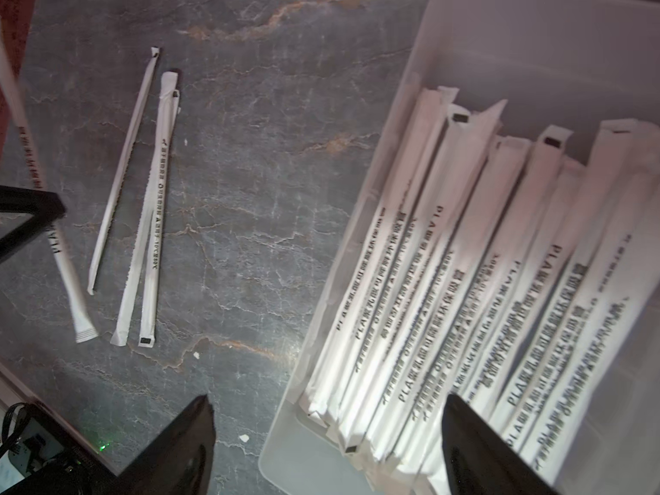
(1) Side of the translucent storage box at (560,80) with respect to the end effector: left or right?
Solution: Right.
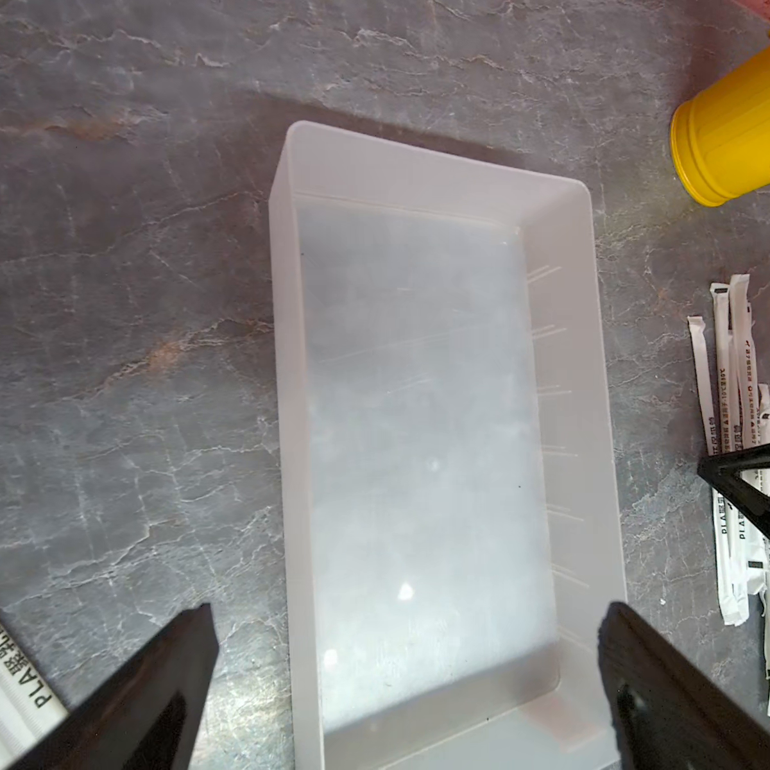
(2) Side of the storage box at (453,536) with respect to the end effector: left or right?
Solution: Right.
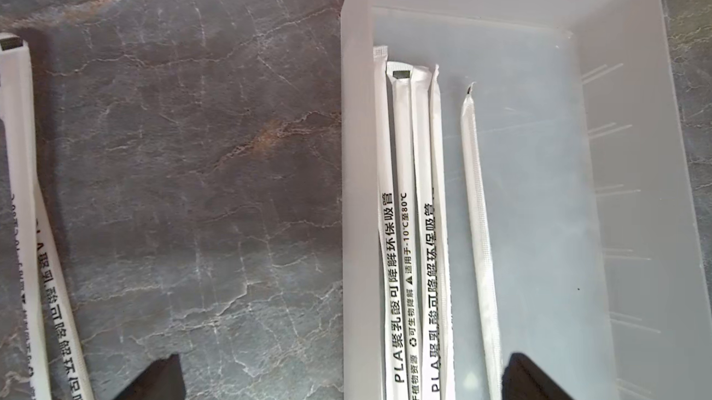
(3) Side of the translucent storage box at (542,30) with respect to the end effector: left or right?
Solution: Right.
